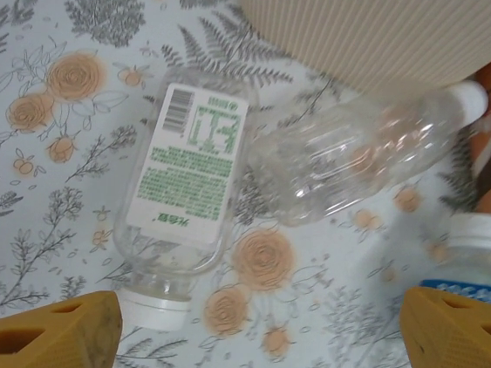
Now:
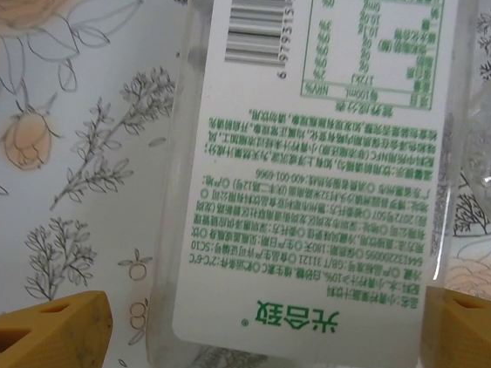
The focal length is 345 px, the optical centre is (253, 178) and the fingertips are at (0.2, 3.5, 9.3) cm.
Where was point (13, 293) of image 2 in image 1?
[36, 220]
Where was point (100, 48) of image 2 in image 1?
[105, 113]
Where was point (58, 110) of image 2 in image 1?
[79, 137]
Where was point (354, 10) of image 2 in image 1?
[209, 118]
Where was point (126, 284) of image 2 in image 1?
[95, 222]
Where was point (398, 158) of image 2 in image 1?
[218, 169]
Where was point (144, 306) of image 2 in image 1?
[101, 233]
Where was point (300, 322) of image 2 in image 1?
[174, 221]
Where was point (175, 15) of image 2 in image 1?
[142, 104]
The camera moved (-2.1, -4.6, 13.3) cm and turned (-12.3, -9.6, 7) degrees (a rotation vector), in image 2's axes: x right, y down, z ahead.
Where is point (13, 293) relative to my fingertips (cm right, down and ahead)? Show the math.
Match in image 1: (36, 220)
Lens distortion: small
Without the rotation = (36, 220) rotated by (12.3, 9.6, -7) degrees = (113, 166)
Parallax in y = 166 - 293 = -127 px
Pixels from centre = 166 - 178 = -12 px
Depth = (focal length · move down - pixels from centre · move ahead) / parallax = (345 · (-4.6) - (-12) · 13.3) / (-127) = (-1587 - (-159.6)) / (-127) = -1427.4 / (-127) = 11.2 cm
Right of the camera = (x - centre x) · depth / focal length = (13 - 253) · 11.2 / 345 = -7.8 cm
Down from the camera = (y - centre y) · depth / focal length = (293 - 178) · 11.2 / 345 = 3.7 cm
From the fingertips = (right, down, depth) - fingertips = (-7.8, 3.7, 11.2) - (0.2, 3.5, 9.3) = (-8.0, 0.2, 1.9) cm
Between the fingers? no
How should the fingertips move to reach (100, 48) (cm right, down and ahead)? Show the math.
Match in image 1: (105, 113)
Lens distortion: small
Without the rotation = (105, 113) rotated by (12.3, 9.6, -7) degrees = (152, 54)
Parallax in x = 152 - 100 = 52 px
Pixels from centre = 152 - 253 = -101 px
Depth = (focal length · move right - pixels from centre · move ahead) / parallax = (345 · (-2.1) - (-101) · 13.3) / 52 = (-724.5 - (-1343.3)) / 52 = 618.8 / 52 = 11.9 cm
Right of the camera = (x - centre x) · depth / focal length = (100 - 253) · 11.9 / 345 = -5.3 cm
Down from the camera = (y - centre y) · depth / focal length = (48 - 178) · 11.9 / 345 = -4.5 cm
From the fingertips = (right, down, depth) - fingertips = (-5.3, -4.5, 11.9) - (0.2, 3.5, 9.3) = (-5.5, -8.0, 2.6) cm
Between the fingers? no
